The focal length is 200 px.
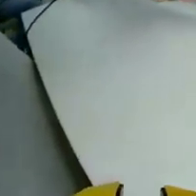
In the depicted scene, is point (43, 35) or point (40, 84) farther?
point (43, 35)

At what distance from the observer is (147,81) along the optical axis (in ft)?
0.773

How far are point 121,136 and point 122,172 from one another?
0.123ft

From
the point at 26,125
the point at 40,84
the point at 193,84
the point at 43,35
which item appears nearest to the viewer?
the point at 26,125

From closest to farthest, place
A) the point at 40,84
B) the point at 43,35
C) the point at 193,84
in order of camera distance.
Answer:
1. the point at 193,84
2. the point at 40,84
3. the point at 43,35

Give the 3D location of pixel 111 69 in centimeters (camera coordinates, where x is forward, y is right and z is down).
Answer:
(25.8, 1.8, -3.6)

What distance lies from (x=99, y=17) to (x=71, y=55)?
0.121 meters

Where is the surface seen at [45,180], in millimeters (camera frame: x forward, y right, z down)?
(167, -50, 73)

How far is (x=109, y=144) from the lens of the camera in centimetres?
18.9

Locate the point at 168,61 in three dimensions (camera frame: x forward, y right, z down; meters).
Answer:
(0.254, 0.093, -0.049)

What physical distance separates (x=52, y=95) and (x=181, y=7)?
31.7 cm

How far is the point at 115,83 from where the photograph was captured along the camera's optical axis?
0.241m

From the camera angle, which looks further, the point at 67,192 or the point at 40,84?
the point at 40,84

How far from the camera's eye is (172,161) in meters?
0.167

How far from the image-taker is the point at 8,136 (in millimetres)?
169

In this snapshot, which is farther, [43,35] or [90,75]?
[43,35]

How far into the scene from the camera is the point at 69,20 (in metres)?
0.372

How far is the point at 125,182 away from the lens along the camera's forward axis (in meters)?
0.163

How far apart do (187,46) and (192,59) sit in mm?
33

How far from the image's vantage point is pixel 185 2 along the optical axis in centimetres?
38.0

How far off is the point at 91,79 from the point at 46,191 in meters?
0.145

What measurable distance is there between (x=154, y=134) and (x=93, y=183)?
7.5 centimetres

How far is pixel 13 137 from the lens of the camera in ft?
0.571
